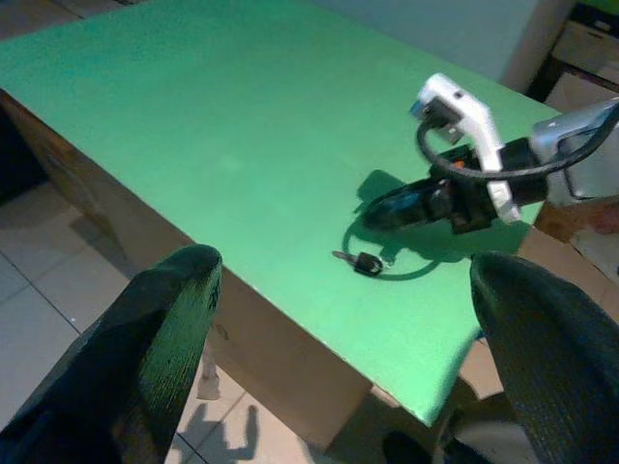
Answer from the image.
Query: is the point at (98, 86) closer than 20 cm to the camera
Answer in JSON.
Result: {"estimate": false}
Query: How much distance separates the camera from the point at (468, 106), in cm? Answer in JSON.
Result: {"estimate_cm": 24.6}
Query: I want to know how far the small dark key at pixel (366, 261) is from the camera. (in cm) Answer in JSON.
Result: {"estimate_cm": 32.6}
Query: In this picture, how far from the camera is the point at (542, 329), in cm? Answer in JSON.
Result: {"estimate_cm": 7.2}
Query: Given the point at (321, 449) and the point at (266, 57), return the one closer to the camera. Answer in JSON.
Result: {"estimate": "point at (266, 57)"}
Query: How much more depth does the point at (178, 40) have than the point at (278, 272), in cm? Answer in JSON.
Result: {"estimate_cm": 19.7}
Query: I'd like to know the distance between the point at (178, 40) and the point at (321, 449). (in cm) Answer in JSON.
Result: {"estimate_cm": 72.1}
